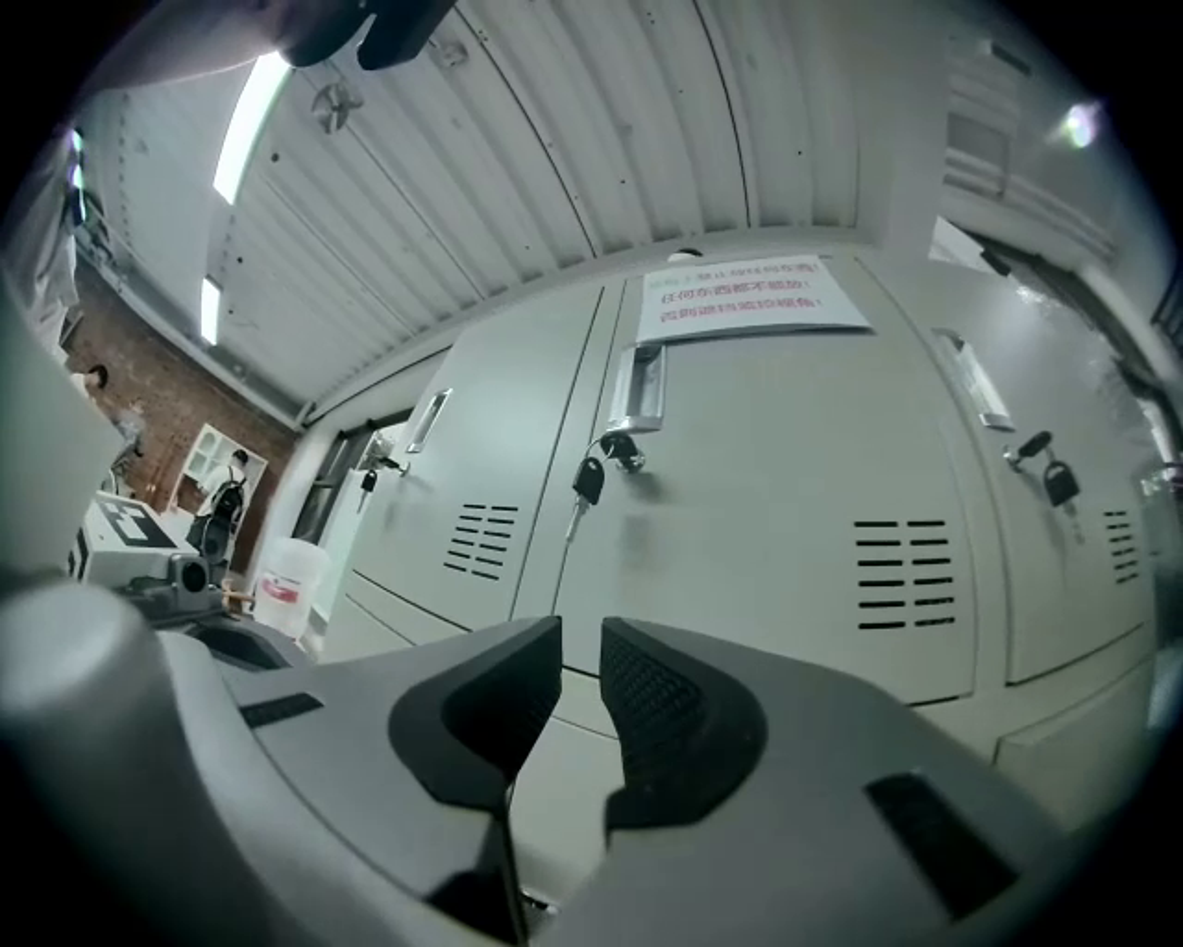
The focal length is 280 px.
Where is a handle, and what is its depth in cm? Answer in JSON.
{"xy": [638, 400], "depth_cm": 21.2}
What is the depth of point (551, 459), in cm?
22.3
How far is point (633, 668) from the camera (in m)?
0.085
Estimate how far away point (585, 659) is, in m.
0.143
